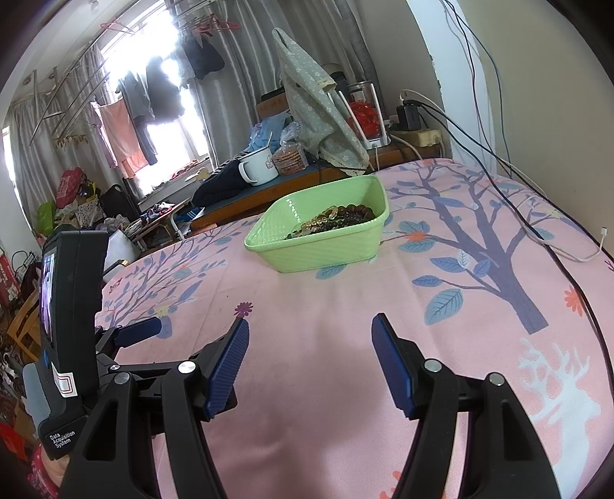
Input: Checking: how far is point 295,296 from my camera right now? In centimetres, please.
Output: About 25.1 cm from the camera.
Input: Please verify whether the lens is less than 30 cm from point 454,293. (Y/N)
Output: Y
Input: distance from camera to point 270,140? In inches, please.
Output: It's about 39.8 in away.
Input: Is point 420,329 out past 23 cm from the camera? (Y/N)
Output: N
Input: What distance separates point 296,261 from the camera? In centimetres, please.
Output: 27.0 cm from the camera.
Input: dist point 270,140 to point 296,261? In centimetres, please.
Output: About 95.3 cm.
